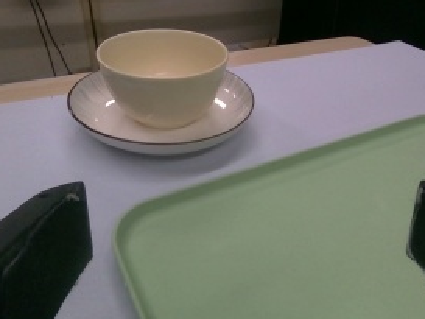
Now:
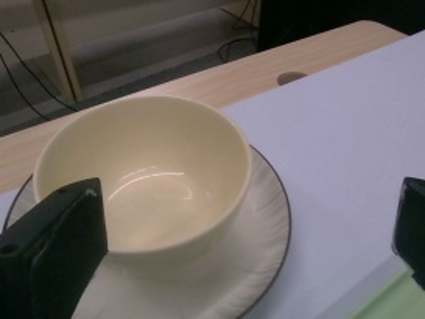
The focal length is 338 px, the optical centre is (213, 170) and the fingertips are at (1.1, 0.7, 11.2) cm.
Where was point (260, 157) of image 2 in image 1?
[240, 78]
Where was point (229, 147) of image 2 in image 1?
[216, 55]
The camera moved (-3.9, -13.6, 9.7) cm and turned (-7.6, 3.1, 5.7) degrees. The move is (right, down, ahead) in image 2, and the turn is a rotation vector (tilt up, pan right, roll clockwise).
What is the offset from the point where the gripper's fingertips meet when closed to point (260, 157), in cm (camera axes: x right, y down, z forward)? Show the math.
Match in image 1: (240, 78)
Lens distortion: small
Without the rotation = (240, 78) rotated by (7.6, -3.1, -5.7) degrees = (211, 27)
Disparity in y = 27 - 157 = -130 px
Pixels from centre = 27 - 170 = -143 px
Depth = (focal length × move down - pixels from centre × move ahead) / disparity = (338 × (-13.6) - (-143) × 9.7) / (-130) = (-4596.8 - (-1387.1)) / (-130) = -3209.7 / (-130) = 24.7 cm
Right of the camera = (x - centre x) × depth / focal length = (260 - 213) × 24.7 / 338 = 3.4 cm
Down from the camera = (y - centre y) × depth / focal length = (157 - 170) × 24.7 / 338 = -0.9 cm
From the fingertips = (right, down, depth) - fingertips = (3.4, -0.9, 24.7) - (1.1, 0.7, 11.2) = (2.3, -1.6, 13.5) cm
Between the fingers? no
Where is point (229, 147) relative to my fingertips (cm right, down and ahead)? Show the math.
Match in image 1: (216, 55)
Lens distortion: small
Without the rotation = (216, 55) rotated by (7.6, -3.1, -5.7) degrees = (183, 3)
Disparity in y = 3 - 147 = -144 px
Pixels from centre = 3 - 170 = -167 px
Depth = (focal length × move down - pixels from centre × move ahead) / disparity = (338 × (-13.6) - (-167) × 9.7) / (-144) = (-4596.8 - (-1619.9)) / (-144) = -2976.9 / (-144) = 20.7 cm
Right of the camera = (x - centre x) × depth / focal length = (229 - 213) × 20.7 / 338 = 1.0 cm
Down from the camera = (y - centre y) × depth / focal length = (147 - 170) × 20.7 / 338 = -1.4 cm
From the fingertips = (right, down, depth) - fingertips = (1.0, -1.4, 20.7) - (1.1, 0.7, 11.2) = (-0.1, -2.1, 9.5) cm
Between the fingers? no
